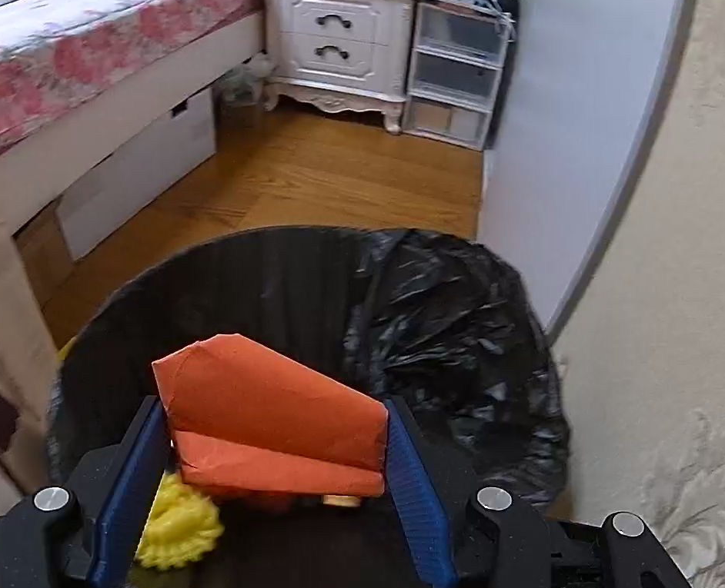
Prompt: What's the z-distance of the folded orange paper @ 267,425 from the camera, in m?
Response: About 0.105 meters.

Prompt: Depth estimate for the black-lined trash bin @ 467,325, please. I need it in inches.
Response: Roughly 11.5 inches.

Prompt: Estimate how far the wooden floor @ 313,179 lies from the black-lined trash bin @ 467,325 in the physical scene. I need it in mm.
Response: Approximately 1173 millimeters.

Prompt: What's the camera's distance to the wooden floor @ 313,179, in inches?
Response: Estimated at 54.6 inches.

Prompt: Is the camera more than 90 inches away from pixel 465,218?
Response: No

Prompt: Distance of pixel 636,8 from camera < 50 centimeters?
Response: Yes

